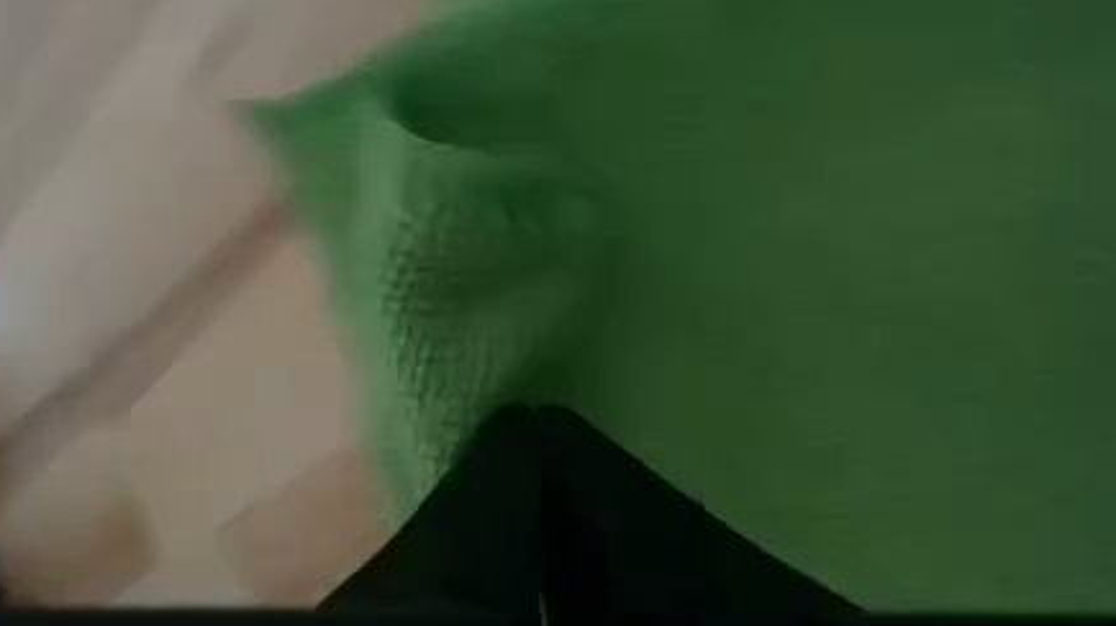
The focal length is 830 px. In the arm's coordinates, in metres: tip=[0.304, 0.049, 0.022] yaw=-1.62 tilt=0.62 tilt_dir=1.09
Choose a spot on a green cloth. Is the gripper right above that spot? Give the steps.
Green cloth: pixel (799, 183)
Where the gripper would land: (631, 402)
Gap right in the picture ≈ 0.024 m
Gap up in the picture ≈ 0.035 m
Picture right, in the arm's axes = (cos(yaw), sin(yaw)) = (cos(-1.62), sin(-1.62)) = (-0.049, -0.999)
Picture up, in the arm's axes = (-sin(yaw), cos(yaw)) = (0.999, -0.049)
Move = gap right · picture right + gap up · picture up = 0.024 · (-0.049, -0.999) + 0.035 · (0.999, -0.049) = (0.034, -0.026) m
Goal = tip + move = (0.304, 0.049) + (0.034, -0.026) = (0.338, 0.023) m
Distance to move = √(0.034² + (-0.026)²) = 0.043 m
Lined up (within 0.02 m)? 0.043 ≥ 0.02, so no
